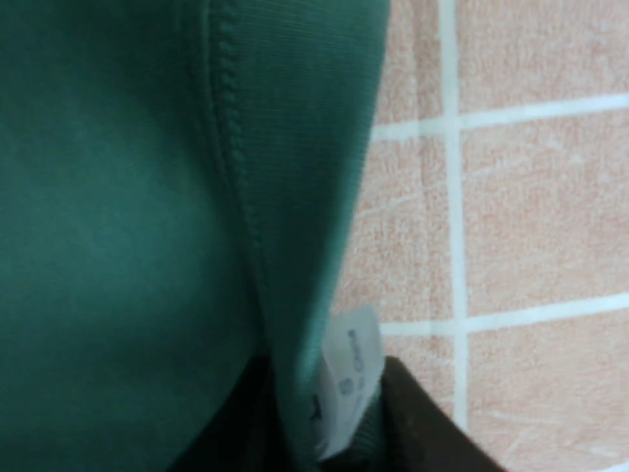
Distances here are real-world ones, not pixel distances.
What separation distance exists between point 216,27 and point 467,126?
5.9cm

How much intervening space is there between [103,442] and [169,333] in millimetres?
32

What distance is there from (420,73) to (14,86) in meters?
0.08

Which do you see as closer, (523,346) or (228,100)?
(228,100)

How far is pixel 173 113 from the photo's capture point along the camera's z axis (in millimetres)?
119

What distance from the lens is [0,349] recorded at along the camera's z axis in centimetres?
12.7

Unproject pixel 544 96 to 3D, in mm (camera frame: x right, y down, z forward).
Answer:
(51, -31, 134)

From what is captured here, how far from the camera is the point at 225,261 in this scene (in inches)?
5.11

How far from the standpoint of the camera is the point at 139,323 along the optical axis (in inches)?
5.14

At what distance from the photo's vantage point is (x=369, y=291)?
145 millimetres

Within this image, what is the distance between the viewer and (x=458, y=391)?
0.15 meters

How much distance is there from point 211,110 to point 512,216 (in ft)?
0.24

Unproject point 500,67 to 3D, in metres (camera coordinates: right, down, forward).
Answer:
(0.041, -0.037, 0.132)

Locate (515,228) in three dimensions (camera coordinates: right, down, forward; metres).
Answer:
(0.048, -0.002, 0.142)

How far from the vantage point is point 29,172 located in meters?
0.12

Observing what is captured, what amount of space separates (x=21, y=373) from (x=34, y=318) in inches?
0.53

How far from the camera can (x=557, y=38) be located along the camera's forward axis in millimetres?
131

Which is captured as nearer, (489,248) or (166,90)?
(166,90)

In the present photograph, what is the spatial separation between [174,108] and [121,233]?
0.03 meters

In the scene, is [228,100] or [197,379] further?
[197,379]

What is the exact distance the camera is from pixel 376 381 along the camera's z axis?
3.98 inches
